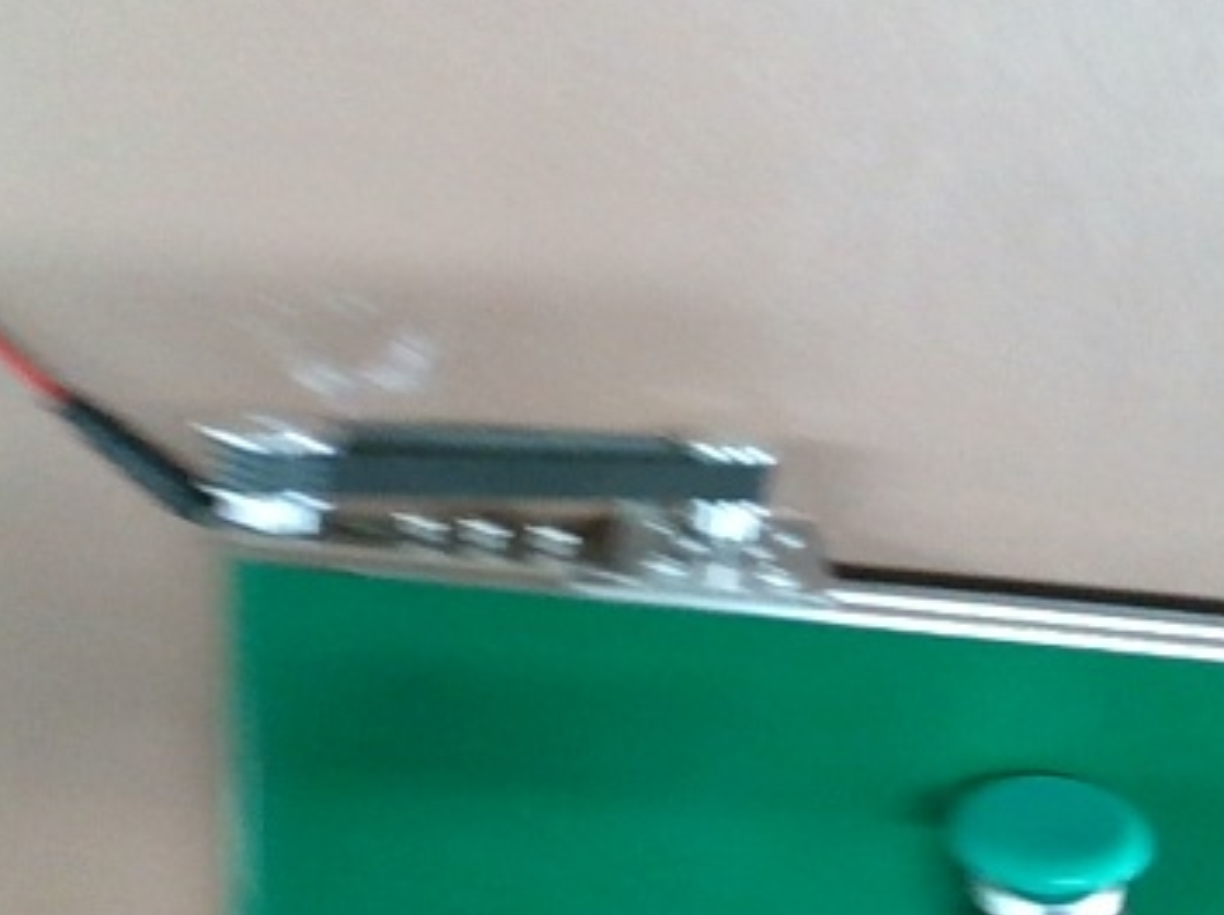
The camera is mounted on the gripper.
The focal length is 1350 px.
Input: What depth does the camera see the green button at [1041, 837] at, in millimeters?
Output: 285 millimeters
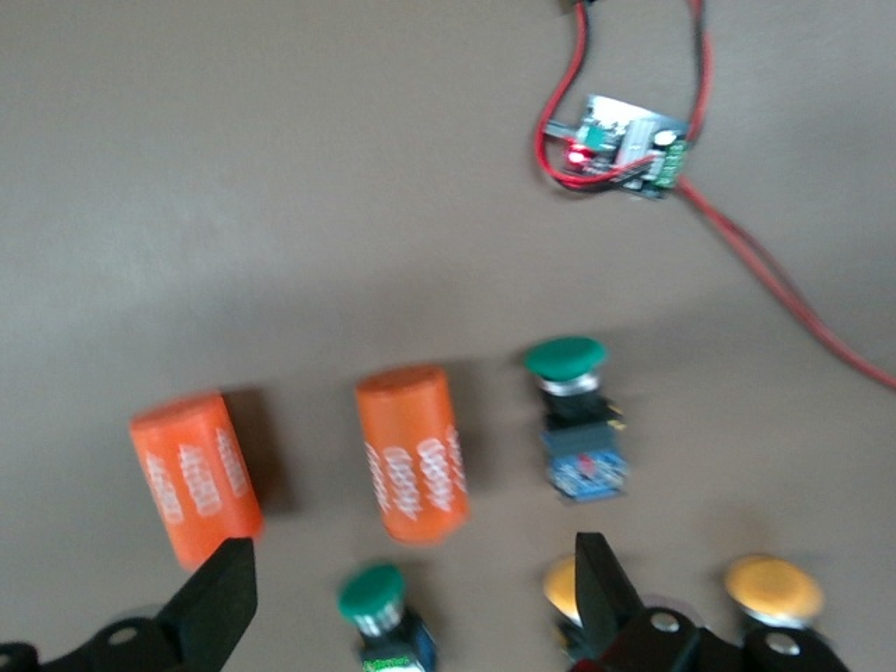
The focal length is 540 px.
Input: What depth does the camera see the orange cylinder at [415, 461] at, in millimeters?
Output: 258 millimeters
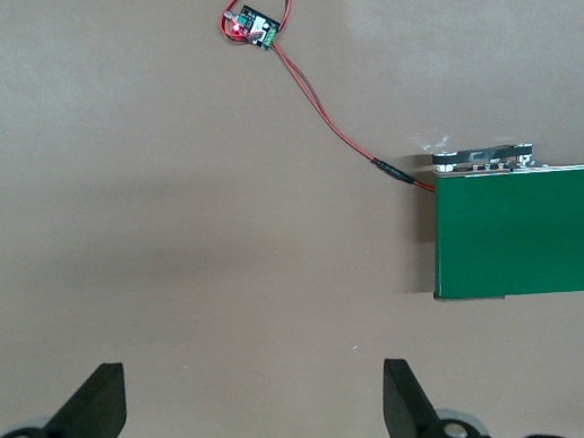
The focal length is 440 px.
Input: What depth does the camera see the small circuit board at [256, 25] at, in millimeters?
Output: 519 millimeters
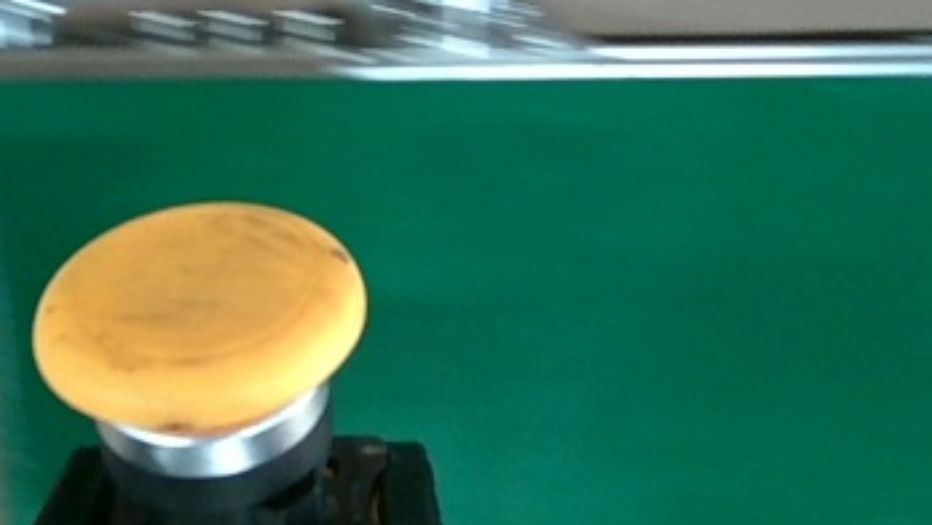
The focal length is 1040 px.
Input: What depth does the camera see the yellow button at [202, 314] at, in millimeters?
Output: 119 millimeters
